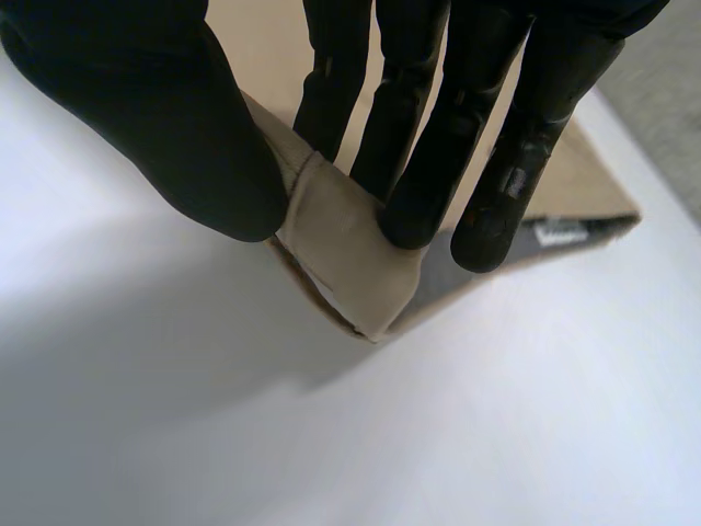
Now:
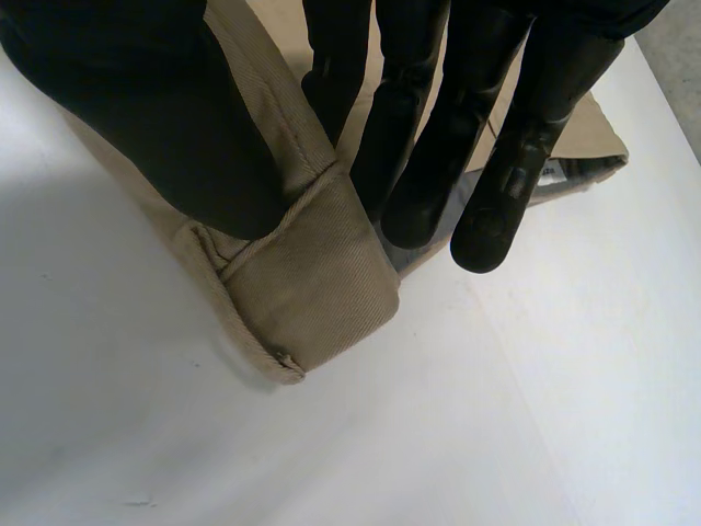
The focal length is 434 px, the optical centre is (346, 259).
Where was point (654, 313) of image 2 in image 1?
[676, 397]
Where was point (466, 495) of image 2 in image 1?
out of view
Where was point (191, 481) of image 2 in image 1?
out of view
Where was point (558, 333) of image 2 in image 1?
[576, 444]
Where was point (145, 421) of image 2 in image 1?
out of view
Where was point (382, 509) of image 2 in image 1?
out of view
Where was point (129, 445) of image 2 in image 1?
out of view
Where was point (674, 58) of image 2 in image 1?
[648, 123]
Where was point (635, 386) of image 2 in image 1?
[672, 490]
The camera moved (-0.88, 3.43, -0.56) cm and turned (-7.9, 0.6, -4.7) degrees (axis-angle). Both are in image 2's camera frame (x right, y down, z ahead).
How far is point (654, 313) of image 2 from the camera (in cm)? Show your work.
Same point in image 1: (676, 397)
Lens distortion: small
With the camera's turn undone = (676, 397) rotated by (7.9, -0.6, 4.7) degrees = (647, 358)
Shift in y = 358 - 313 = 45 px
Pixels from centre = 358 - 259 = 99 px
Depth = (focal length * move down - pixels from centre * move ahead) / shift = (434 * 3.43 - 99 * (-0.56)) / 45 = (1488.62 - (-55.44)) / 45 = 1544.06 / 45 = 34.3 cm
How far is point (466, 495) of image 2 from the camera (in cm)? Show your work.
Same point in image 1: out of view, so can't triangulate
Estimated depth ≈ 17.9 cm
